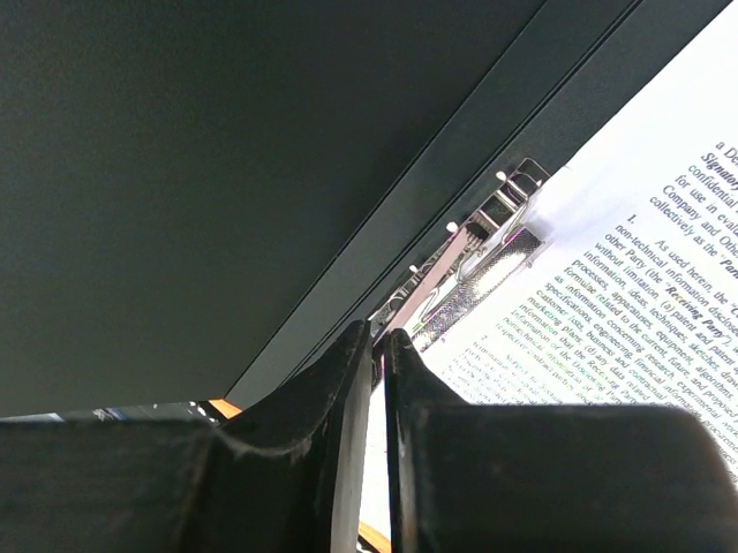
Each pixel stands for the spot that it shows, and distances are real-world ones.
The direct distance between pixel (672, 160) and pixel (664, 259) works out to 3.2 centimetres.
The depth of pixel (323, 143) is 14.9 centimetres.
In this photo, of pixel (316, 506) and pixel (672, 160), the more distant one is pixel (672, 160).
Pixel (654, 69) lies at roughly 13.0 centimetres from the camera.
